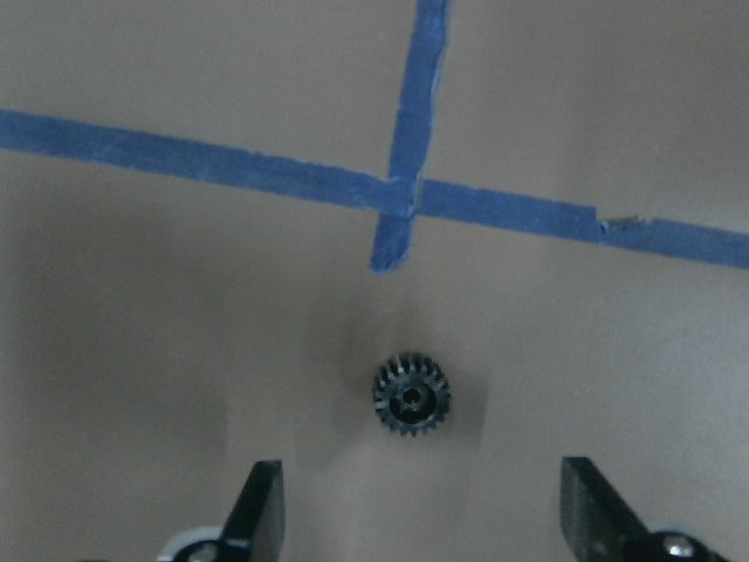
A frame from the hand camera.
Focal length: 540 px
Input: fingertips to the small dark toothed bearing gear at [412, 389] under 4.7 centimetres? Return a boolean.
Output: true
